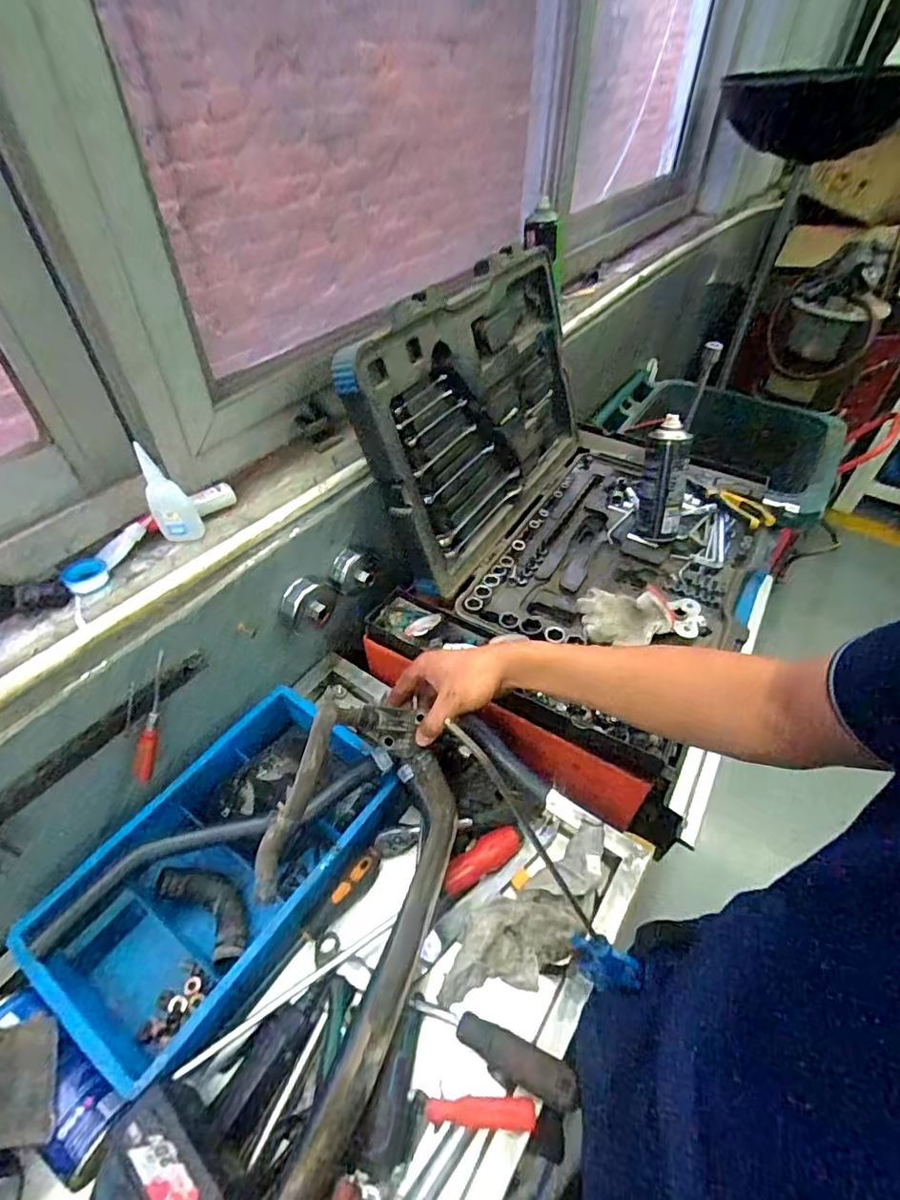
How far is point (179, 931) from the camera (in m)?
0.532
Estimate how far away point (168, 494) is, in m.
0.536
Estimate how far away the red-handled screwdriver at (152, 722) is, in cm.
56.4
